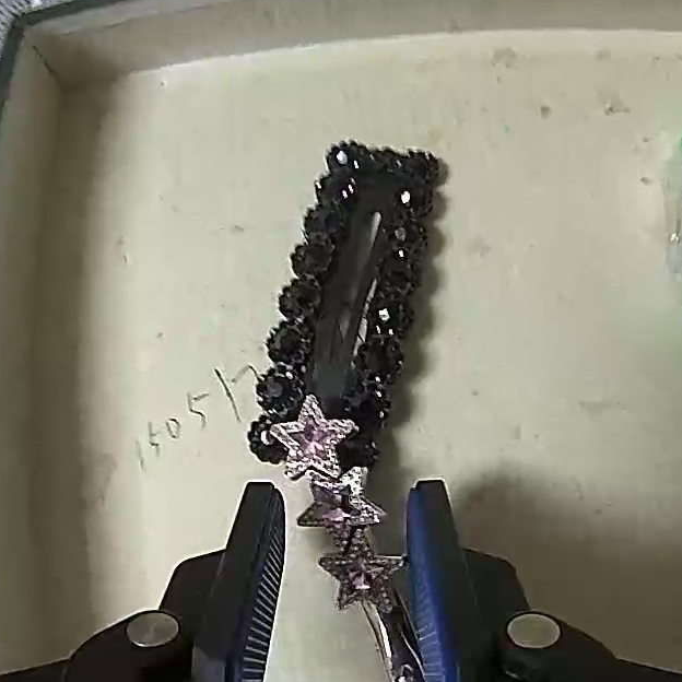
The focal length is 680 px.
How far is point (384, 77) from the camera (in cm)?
17.7
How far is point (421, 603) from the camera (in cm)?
9.7
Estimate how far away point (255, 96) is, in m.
0.177
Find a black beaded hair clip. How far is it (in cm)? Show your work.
Location: (361, 256)
Edges: (281, 293), (411, 321)
Span in pixels = √((411 - 281)² + (321 - 293)²) = 133 px
True span ≈ 3.0 cm
Depth = focal length · true span / span in pixels = 680 · 3.0 / 133 = 15.3 cm
